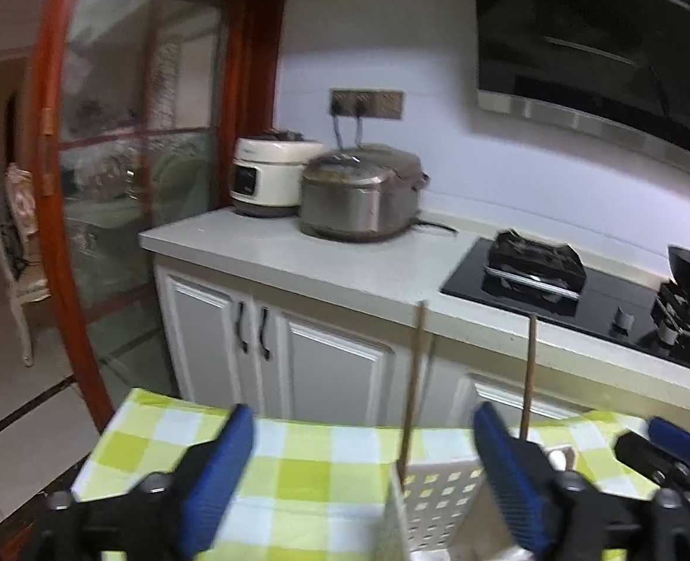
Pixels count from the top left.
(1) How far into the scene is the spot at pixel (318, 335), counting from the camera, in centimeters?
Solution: 70.9 centimeters
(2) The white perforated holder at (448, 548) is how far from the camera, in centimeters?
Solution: 26.9 centimeters
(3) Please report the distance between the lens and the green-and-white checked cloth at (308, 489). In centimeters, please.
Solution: 33.6 centimeters
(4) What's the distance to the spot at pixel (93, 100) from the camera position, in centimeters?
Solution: 73.8 centimeters
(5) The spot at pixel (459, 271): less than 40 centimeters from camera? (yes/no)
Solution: no
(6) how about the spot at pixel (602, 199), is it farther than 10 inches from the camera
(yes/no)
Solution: yes
